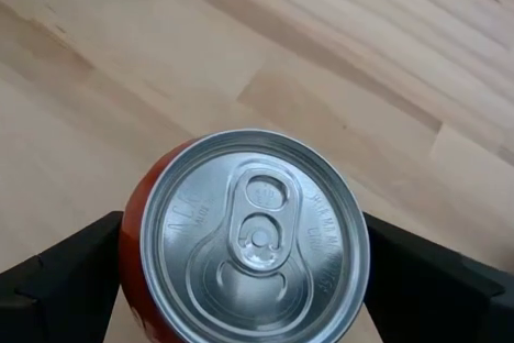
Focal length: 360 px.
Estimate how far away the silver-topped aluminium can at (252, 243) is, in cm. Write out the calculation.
True size ~ 5.3 cm
Endpoints: (140, 243), (368, 243)
Size in the image = 368 - 140 = 228 px
Depth = focal length * true size / size in the image = 360 * 5.3 / 228 = 8.4 cm
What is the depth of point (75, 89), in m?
0.274
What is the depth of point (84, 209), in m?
0.204
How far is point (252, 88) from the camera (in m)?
0.289
